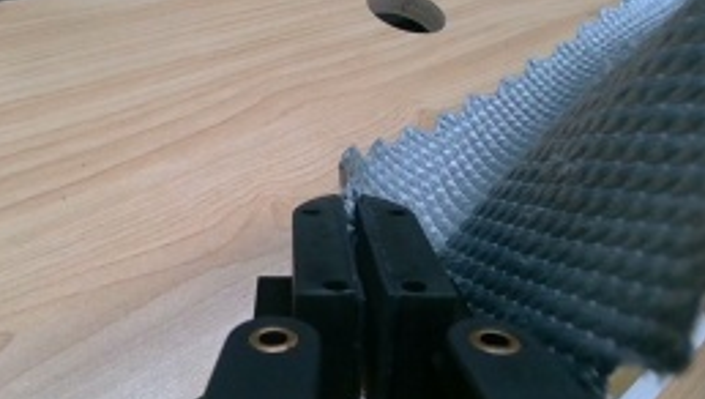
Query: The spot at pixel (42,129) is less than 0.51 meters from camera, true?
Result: yes
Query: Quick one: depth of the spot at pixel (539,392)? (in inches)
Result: Roughly 2.4 inches from the viewpoint.
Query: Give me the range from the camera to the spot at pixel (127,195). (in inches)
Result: I'd estimate 8.5 inches.
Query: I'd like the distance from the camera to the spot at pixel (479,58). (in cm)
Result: Maybe 35.2 centimeters.
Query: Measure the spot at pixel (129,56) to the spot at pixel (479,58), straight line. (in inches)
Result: roughly 7.7 inches
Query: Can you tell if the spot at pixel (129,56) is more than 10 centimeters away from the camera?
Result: yes
